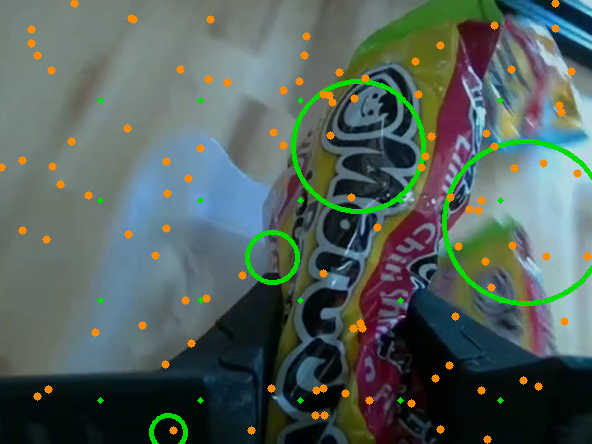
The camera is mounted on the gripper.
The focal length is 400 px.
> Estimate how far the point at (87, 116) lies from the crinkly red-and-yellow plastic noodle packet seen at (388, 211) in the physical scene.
23.9 centimetres
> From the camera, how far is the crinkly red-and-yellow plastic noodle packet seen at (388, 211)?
8.0 centimetres
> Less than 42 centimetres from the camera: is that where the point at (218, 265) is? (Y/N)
Y
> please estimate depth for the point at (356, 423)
7.2 centimetres
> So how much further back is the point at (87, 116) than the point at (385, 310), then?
17.4 centimetres
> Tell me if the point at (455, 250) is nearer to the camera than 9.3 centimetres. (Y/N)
N
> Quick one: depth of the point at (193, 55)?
29.3 centimetres
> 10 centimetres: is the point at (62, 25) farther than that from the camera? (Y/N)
Y
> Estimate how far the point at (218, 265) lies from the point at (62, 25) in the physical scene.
19.6 centimetres
